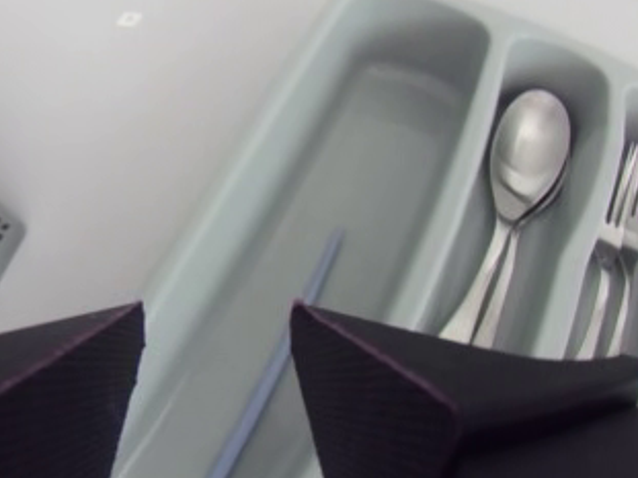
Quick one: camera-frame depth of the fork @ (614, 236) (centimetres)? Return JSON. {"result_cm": 20.0}
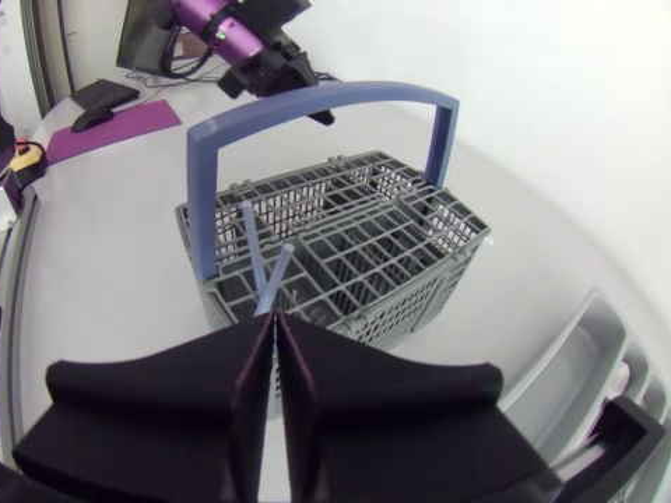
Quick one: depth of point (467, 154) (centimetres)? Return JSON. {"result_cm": 66.2}
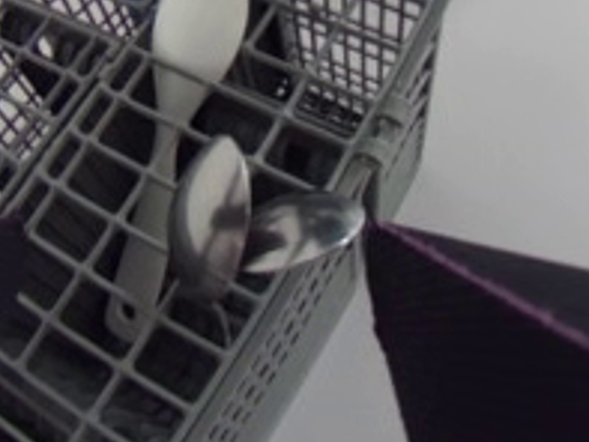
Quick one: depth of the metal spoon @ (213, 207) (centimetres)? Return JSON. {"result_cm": 12.8}
